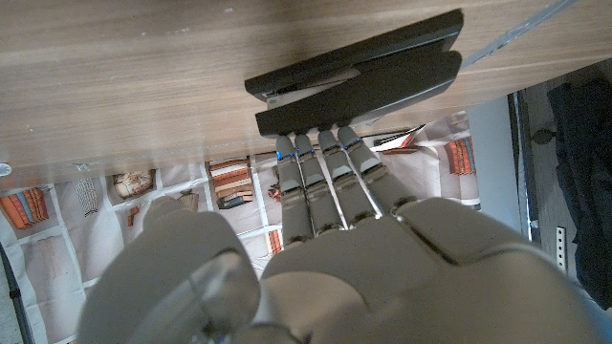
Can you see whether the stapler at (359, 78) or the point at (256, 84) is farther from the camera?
point at (256, 84)
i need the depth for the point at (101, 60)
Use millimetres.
127
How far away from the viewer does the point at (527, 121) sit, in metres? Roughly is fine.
1.44
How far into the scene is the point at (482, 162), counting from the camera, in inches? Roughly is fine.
59
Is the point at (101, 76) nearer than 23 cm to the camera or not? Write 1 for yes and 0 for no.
1
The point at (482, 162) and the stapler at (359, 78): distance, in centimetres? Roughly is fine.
184
